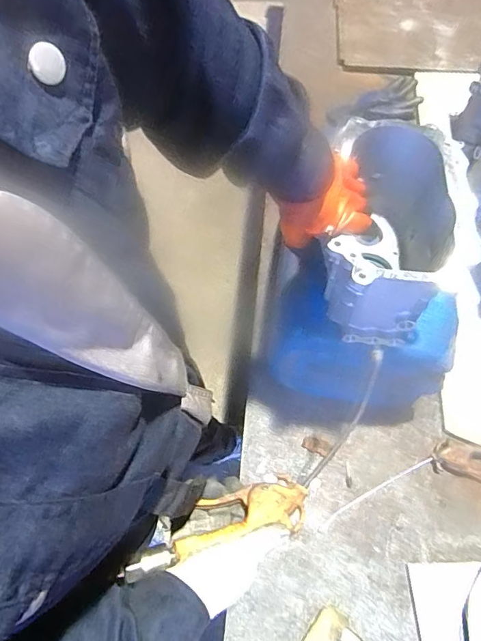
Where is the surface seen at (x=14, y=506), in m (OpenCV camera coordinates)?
(-0.087, 0.072, 0.171)

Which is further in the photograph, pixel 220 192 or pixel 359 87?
pixel 220 192

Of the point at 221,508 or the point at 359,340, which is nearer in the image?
the point at 221,508

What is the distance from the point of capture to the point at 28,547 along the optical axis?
17.7 centimetres

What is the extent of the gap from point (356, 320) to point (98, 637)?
473mm

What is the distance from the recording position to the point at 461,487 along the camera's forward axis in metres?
0.788

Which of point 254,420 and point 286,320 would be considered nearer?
point 286,320

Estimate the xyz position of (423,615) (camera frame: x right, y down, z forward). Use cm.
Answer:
(29.2, 47.0, 69.6)

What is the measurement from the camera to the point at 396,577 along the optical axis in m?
0.726

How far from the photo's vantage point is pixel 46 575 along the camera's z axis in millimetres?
191

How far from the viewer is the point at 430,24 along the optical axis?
1.331 meters

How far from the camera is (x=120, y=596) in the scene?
1.070 ft

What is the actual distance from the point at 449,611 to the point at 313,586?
21.9cm

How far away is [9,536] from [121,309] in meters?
0.099

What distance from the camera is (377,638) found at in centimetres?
68.3

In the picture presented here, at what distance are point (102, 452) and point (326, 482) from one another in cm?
67.1

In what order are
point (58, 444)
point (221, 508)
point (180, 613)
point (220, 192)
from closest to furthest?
point (58, 444) → point (180, 613) → point (221, 508) → point (220, 192)

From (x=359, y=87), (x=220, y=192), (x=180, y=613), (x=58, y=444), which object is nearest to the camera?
(x=58, y=444)

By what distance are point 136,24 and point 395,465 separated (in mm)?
765

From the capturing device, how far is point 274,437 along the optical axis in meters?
0.840

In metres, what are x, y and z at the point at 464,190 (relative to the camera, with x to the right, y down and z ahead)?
(0.283, -0.162, 0.607)

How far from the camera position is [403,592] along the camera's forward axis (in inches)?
28.14

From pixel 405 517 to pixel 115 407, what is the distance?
71.6 centimetres
